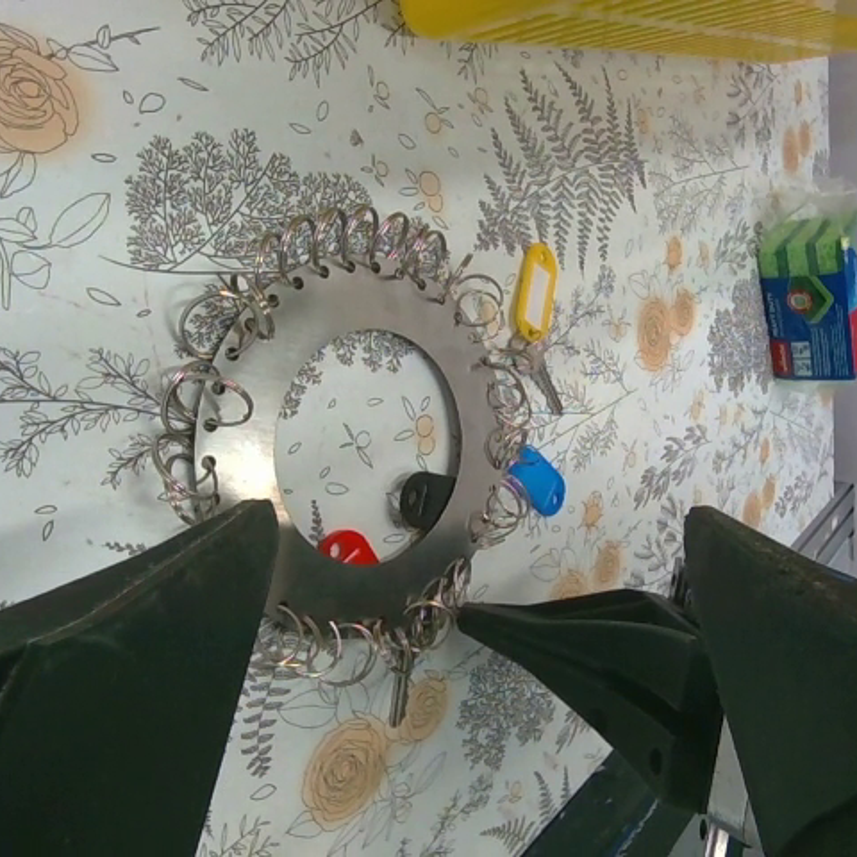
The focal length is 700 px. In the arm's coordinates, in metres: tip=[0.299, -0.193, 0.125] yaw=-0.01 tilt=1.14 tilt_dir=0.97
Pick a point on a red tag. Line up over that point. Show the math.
Red tag: pixel (345, 545)
Spot straight below the gripper: (218, 486)
Gap right in the picture ≈ 0.048 m
Gap up in the picture ≈ -0.025 m
Picture right, in the arm's axes = (cos(yaw), sin(yaw)) = (cos(-0.01), sin(-0.01)) = (1.000, -0.010)
Picture up, in the arm's axes = (-sin(yaw), cos(yaw)) = (0.010, 1.000)
Move = gap right × picture right + gap up × picture up = 0.048 × (1.000, -0.010) + (-0.025) × (0.010, 1.000) = (0.048, -0.025) m
Goal = tip + move = (0.299, -0.193) + (0.048, -0.025) = (0.347, -0.218) m
Length of the move = √(0.048² + (-0.025)²) = 0.054 m
Already lined up (within 0.02 m)? 0.054 ≥ 0.02, so no
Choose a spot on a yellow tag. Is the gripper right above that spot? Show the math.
Yellow tag: pixel (540, 266)
Spot straight below the gripper: (218, 486)
Gap right in the picture ≈ 0.158 m
Gap up in the picture ≈ 0.094 m
Picture right, in the arm's axes = (cos(yaw), sin(yaw)) = (cos(-0.01), sin(-0.01)) = (1.000, -0.010)
Picture up, in the arm's axes = (-sin(yaw), cos(yaw)) = (0.010, 1.000)
Move = gap right × picture right + gap up × picture up = 0.158 × (1.000, -0.010) + 0.094 × (0.010, 1.000) = (0.159, 0.092) m
Goal = tip + move = (0.299, -0.193) + (0.159, 0.092) = (0.458, -0.101) m
Length of the move = √(0.159² + 0.092²) = 0.184 m
Lined up (within 0.02 m)? 0.184 ≥ 0.02, so no
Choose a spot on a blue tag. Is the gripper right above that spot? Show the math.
Blue tag: pixel (543, 482)
Spot straight below the gripper: (218, 486)
Gap right in the picture ≈ 0.160 m
Gap up in the picture ≈ -0.008 m
Picture right, in the arm's axes = (cos(yaw), sin(yaw)) = (cos(-0.01), sin(-0.01)) = (1.000, -0.010)
Picture up, in the arm's axes = (-sin(yaw), cos(yaw)) = (0.010, 1.000)
Move = gap right × picture right + gap up × picture up = 0.160 × (1.000, -0.010) + (-0.008) × (0.010, 1.000) = (0.160, -0.010) m
Goal = tip + move = (0.299, -0.193) + (0.160, -0.010) = (0.459, -0.203) m
Length of the move = √(0.160² + (-0.010)²) = 0.160 m
Lined up (within 0.02 m)? 0.160 ≥ 0.02, so no
